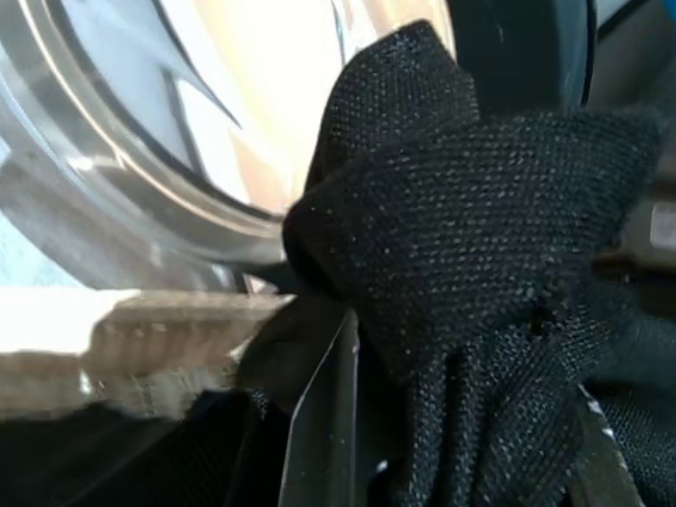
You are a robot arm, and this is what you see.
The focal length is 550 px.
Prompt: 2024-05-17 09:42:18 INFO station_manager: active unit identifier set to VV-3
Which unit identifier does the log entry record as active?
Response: VV-3

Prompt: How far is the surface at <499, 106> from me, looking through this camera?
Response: 0.244 meters

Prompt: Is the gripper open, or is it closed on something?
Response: The gripper appears to be closed on a bunched piece of material.

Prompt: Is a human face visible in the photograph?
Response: No, none is visible.

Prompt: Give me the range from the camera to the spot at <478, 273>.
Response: 0.069 meters

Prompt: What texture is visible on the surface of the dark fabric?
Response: A fine mesh-like weave

